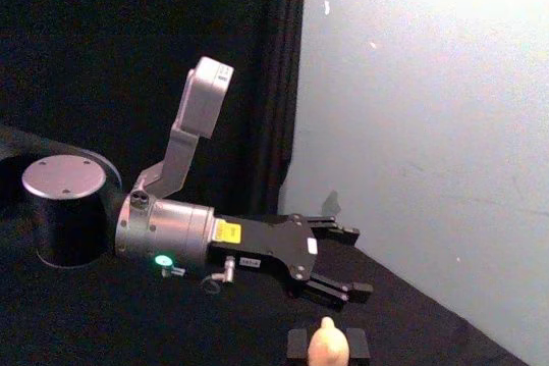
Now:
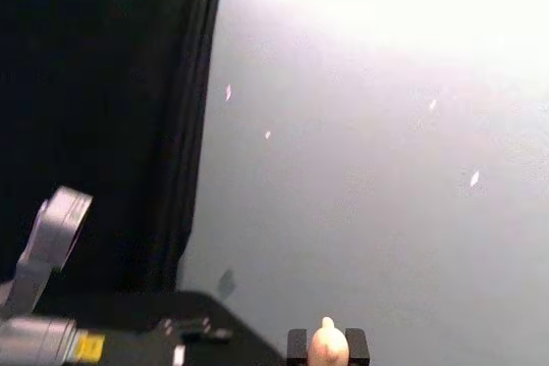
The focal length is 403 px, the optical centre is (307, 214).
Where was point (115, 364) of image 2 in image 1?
[255, 248]
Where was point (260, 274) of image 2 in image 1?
[366, 195]
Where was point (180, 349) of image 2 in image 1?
[312, 241]
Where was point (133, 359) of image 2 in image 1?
[269, 244]
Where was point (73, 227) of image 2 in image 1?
[222, 90]
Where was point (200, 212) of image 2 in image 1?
[299, 139]
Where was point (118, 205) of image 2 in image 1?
[222, 135]
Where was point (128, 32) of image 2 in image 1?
out of view
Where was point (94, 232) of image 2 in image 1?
[202, 162]
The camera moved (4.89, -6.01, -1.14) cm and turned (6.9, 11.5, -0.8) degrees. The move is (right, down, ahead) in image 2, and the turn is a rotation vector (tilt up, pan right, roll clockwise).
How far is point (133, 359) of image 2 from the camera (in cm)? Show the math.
Same point in image 1: (269, 244)
Lens distortion: small
With the camera's turn undone = (269, 244) rotated by (-6.9, -11.5, 0.8) degrees = (182, 295)
Shift in y = 295 - 359 = -64 px
Pixels from centre = 295 - 214 = 81 px
Depth = (focal length × move down - pixels from centre × move ahead) / shift = (403 × (-6.01) - 81 × (-1.14)) / (-64) = (-2422.03 - (-92.34)) / (-64) = -2329.69 / (-64) = 36.4 cm
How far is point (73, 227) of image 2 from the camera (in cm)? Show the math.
Same point in image 1: (222, 90)
Lens distortion: small
With the camera's turn undone = (222, 90) rotated by (-6.9, -11.5, 0.8) degrees = (138, 134)
Shift in y = 134 - 227 = -93 px
Pixels from centre = 134 - 214 = -80 px
Depth = (focal length × move down - pixels from centre × move ahead) / shift = (403 × (-6.01) - (-80) × (-1.14)) / (-93) = (-2422.03 - 91.2) / (-93) = -2513.23 / (-93) = 27.0 cm
